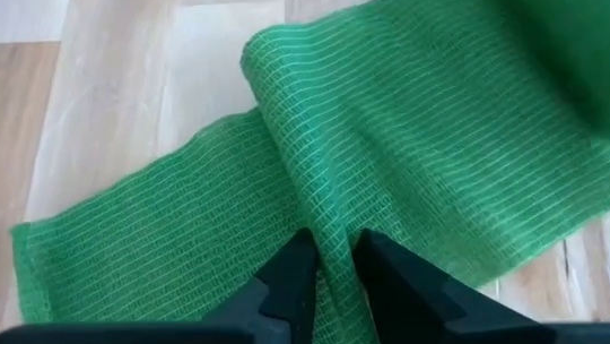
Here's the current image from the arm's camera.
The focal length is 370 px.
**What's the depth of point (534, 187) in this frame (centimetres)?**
11 cm.

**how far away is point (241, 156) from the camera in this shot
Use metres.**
0.12 m.

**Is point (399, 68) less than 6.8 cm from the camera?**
Nope.

